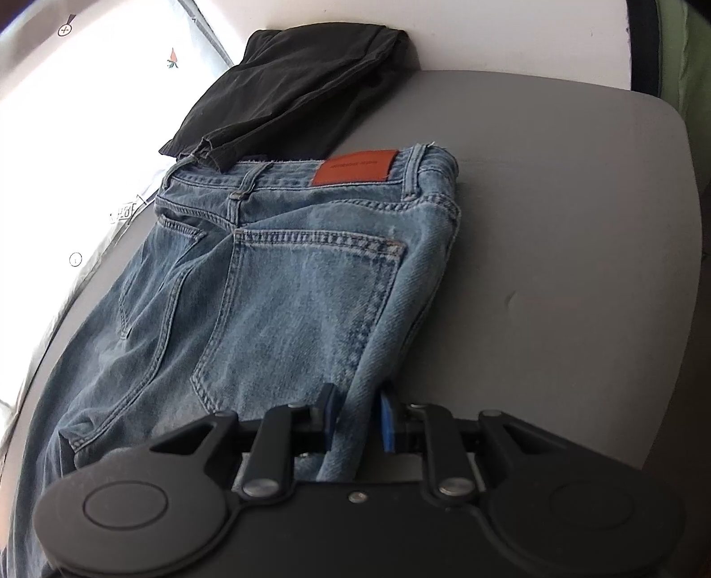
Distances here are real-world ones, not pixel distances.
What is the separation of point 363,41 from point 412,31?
66 millimetres

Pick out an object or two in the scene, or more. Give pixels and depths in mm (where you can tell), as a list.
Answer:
- light-blue jeans (283, 284)
- grey worktop (557, 267): 156 mm

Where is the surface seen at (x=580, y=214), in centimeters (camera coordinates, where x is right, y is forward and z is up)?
(13.9, 16.8, 4.9)

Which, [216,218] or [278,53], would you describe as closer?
[216,218]

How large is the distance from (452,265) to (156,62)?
66.5 centimetres

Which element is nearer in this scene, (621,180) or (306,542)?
(306,542)

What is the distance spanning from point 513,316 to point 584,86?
0.319m

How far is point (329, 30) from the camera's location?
13.96 inches

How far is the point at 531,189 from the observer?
0.195 meters

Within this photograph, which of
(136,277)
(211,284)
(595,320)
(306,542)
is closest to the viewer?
(306,542)

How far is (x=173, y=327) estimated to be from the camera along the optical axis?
0.228 m

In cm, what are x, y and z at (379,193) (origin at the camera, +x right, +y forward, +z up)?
(1.5, 20.4, 6.1)

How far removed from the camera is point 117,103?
0.427 meters

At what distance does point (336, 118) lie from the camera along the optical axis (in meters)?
0.319

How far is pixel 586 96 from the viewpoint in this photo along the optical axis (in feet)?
0.790

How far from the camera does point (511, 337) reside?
0.478 ft

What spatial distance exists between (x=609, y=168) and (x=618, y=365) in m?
0.155

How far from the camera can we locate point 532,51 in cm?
26.8
